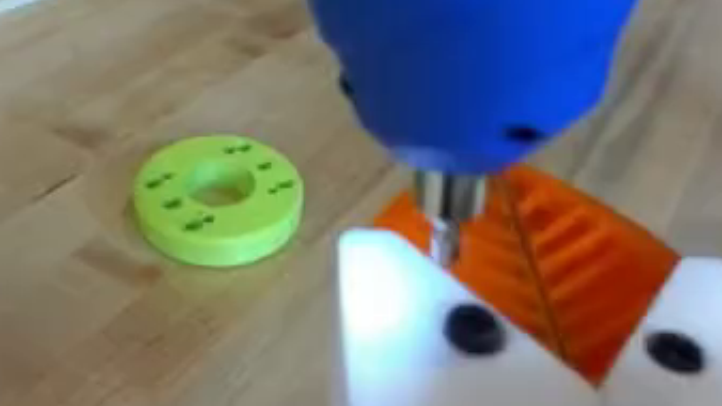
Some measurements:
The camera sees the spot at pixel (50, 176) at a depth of 434 mm.
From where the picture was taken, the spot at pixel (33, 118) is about 473 mm away.
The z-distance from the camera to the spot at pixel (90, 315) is 362 mm.
